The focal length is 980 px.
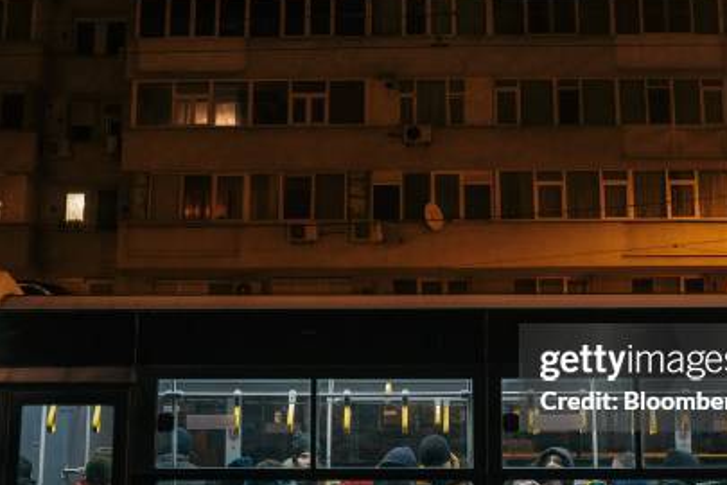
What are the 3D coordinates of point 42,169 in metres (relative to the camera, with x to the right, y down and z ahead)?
(-7.50, -1.70, 23.37)

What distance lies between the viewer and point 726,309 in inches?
259

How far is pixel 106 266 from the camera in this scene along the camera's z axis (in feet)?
74.5

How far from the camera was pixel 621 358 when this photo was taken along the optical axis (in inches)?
257

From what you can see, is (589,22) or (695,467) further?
(589,22)

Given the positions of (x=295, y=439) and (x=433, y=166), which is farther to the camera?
(x=433, y=166)

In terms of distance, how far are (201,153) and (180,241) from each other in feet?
6.60

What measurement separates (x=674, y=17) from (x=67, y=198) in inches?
571

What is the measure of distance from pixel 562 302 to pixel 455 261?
14046 mm

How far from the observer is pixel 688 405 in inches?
253

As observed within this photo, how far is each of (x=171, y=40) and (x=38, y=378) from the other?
1630 centimetres

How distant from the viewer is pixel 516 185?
68.9 feet

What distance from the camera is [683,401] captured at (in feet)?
21.1

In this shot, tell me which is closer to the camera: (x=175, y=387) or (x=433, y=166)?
(x=175, y=387)

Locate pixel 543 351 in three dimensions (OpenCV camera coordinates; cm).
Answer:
(122, 74, 660)

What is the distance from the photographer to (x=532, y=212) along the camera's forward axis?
20.9m

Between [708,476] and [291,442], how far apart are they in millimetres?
2782

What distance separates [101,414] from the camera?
674cm

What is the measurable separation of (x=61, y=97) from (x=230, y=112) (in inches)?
183

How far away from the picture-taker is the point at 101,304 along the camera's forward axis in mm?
6873

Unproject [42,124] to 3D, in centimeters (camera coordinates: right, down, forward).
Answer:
(-758, -278, 2363)
